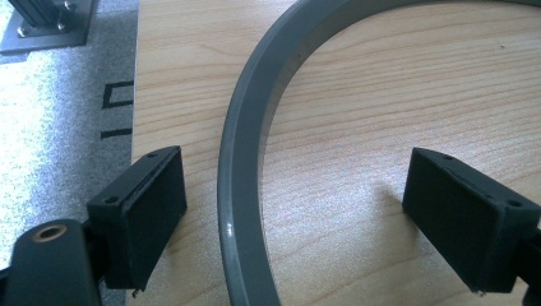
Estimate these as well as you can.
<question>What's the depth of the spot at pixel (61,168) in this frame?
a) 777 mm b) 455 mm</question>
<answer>a</answer>
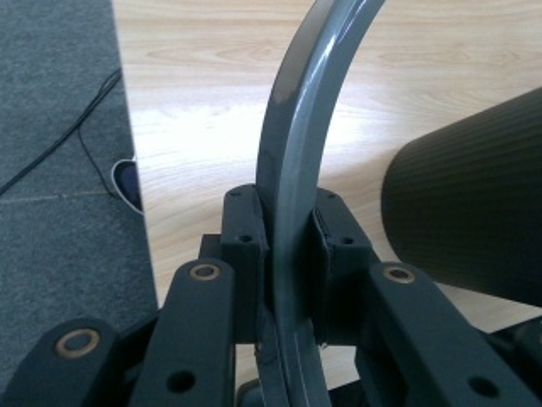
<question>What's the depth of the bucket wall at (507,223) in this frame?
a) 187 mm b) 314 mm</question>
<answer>b</answer>
